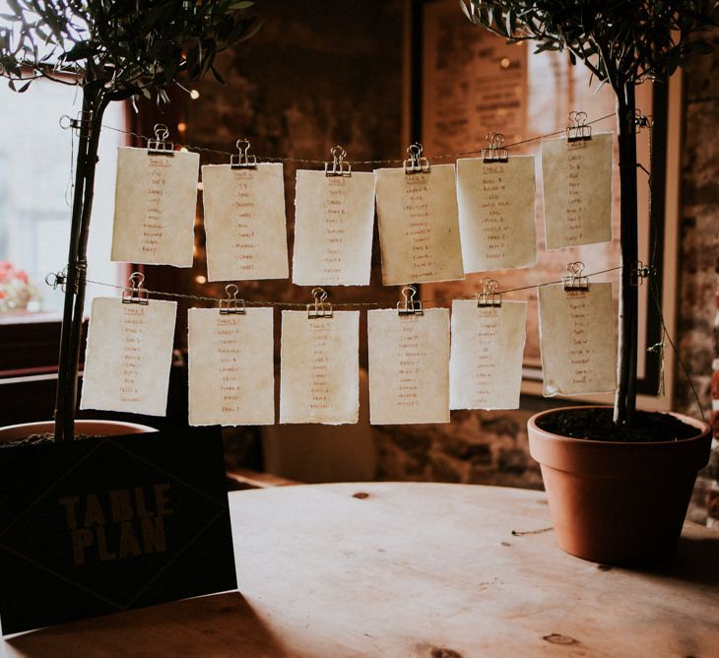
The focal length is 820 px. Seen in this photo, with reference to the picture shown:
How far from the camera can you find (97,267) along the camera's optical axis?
279 centimetres

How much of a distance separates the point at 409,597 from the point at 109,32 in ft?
2.96

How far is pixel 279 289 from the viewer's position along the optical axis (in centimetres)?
334

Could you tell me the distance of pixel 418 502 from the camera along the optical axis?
1582mm

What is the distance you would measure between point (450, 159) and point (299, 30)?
0.81 metres

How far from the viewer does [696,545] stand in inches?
53.7

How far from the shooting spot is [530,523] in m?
1.46

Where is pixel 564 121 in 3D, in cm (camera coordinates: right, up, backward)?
(79, 80, -316)

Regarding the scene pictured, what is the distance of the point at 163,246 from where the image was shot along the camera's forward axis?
4.25ft

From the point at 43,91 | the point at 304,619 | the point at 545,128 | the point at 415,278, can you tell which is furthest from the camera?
the point at 545,128

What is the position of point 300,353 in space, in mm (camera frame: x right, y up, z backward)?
(-97, -40, -1354)

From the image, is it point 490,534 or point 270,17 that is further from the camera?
point 270,17

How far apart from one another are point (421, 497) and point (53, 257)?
1653mm

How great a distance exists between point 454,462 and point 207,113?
1.78 m

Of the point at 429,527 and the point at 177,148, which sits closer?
the point at 429,527

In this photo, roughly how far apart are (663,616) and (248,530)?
0.69 meters

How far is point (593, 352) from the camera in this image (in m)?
1.38

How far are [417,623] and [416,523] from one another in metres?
0.40

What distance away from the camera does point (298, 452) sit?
3.21 meters

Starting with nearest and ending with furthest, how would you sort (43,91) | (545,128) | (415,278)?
(415,278) < (43,91) < (545,128)

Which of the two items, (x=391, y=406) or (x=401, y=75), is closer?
(x=391, y=406)

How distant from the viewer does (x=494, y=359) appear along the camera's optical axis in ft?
4.54

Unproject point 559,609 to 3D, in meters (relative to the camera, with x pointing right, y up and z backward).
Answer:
(0.27, -0.38, -1.10)
